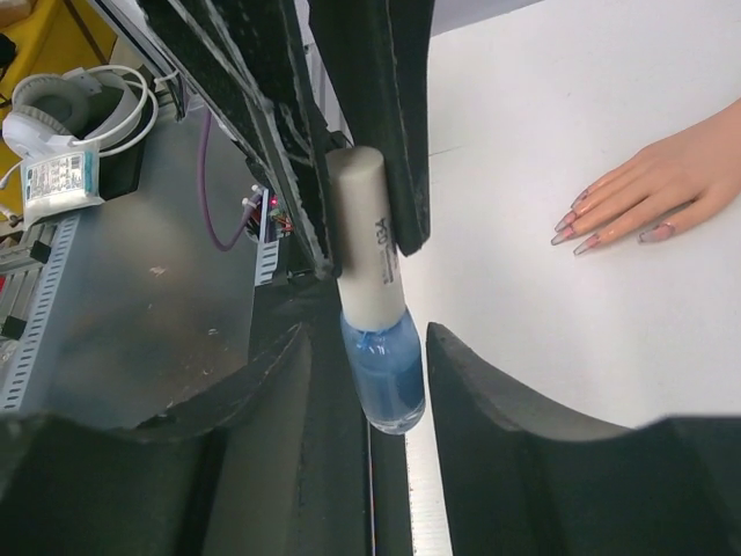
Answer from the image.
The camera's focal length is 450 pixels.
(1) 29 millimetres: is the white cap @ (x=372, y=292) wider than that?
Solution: No
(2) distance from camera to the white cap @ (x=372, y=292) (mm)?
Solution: About 110 millimetres
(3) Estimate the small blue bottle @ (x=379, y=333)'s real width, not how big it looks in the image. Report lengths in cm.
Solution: About 1.6 centimetres
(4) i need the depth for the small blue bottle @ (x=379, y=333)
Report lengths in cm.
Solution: About 11.8 centimetres
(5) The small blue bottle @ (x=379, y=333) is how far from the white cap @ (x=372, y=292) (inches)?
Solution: About 0.5 inches
